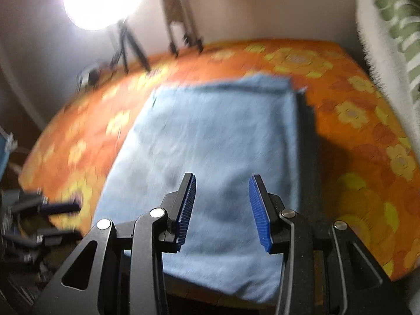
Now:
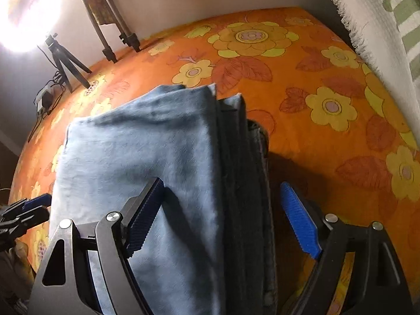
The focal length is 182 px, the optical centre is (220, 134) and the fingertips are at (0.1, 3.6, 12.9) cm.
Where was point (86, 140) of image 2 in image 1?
[178, 105]
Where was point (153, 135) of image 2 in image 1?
[250, 108]
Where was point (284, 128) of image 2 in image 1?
[321, 121]
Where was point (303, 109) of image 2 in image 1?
[333, 112]
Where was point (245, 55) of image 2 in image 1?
[294, 73]
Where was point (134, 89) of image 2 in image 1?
[205, 81]
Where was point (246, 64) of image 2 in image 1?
[295, 79]
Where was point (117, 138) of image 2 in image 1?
[211, 107]
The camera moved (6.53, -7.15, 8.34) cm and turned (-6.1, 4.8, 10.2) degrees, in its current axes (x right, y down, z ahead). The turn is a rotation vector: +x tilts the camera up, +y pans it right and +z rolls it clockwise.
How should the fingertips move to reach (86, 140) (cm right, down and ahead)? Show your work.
Same point in image 1: (178, 105)
Lens distortion: too large to triangulate
Estimated depth ≈ 16.1 cm
Right of the camera ≈ -14.8 cm
Down from the camera ≈ 0.6 cm
From the fingertips = (right, down, depth) - fingertips = (-14.8, 0.6, 16.1) - (0.1, 3.6, 12.9) = (-14.9, -3.0, 3.2) cm
Is that point where the fingertips would close? no
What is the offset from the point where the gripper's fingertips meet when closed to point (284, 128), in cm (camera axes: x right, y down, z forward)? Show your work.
Same point in image 1: (321, 121)
Lens distortion: too large to triangulate
Estimated depth ≈ 19.1 cm
Right of the camera ≈ 7.0 cm
Down from the camera ≈ -0.7 cm
From the fingertips = (right, down, depth) - fingertips = (7.0, -0.7, 19.1) - (0.1, 3.6, 12.9) = (6.9, -4.3, 6.2) cm
Is that point where the fingertips would close? no
